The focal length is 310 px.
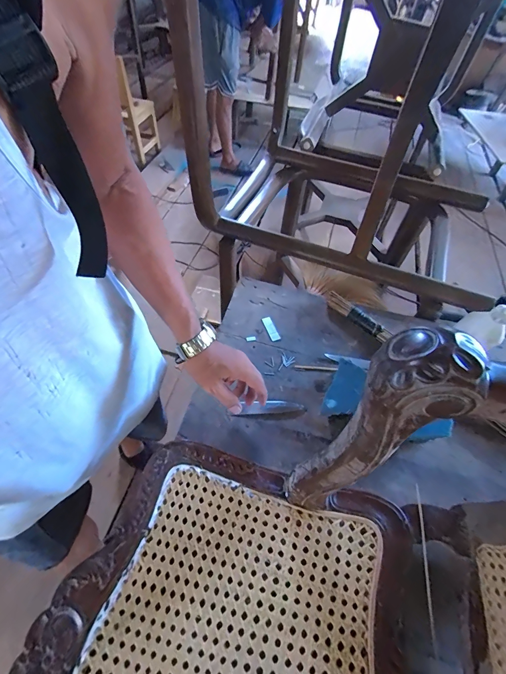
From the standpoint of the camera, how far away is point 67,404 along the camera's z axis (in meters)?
0.36

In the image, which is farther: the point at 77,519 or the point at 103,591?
the point at 77,519

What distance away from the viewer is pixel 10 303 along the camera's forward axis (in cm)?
23.2

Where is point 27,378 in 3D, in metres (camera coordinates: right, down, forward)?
(-0.201, 0.037, 0.281)

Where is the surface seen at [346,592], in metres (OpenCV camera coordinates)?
(0.116, 0.318, 0.391)

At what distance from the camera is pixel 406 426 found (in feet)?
0.78

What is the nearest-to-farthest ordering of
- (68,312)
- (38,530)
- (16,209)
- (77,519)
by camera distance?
(16,209) → (68,312) → (38,530) → (77,519)

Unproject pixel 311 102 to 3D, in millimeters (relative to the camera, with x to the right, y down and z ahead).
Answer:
(419, -1692, 2265)

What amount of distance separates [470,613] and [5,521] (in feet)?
2.03

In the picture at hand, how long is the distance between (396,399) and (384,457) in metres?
0.09

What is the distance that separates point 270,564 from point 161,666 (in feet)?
0.51

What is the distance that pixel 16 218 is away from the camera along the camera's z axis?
201mm

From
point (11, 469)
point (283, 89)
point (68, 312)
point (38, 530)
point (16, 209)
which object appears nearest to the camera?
point (16, 209)

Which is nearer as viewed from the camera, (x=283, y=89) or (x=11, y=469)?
(x=11, y=469)

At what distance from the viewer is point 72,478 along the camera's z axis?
45.8cm

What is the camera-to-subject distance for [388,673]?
35.0 cm

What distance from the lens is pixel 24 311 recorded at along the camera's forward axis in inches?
9.73

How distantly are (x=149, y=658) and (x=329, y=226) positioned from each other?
5.581 ft

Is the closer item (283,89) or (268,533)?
(268,533)

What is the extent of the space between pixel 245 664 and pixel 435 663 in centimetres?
23.8

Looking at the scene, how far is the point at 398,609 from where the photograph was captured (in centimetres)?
38.2

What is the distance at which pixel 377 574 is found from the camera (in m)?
0.40

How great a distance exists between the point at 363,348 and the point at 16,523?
638 millimetres
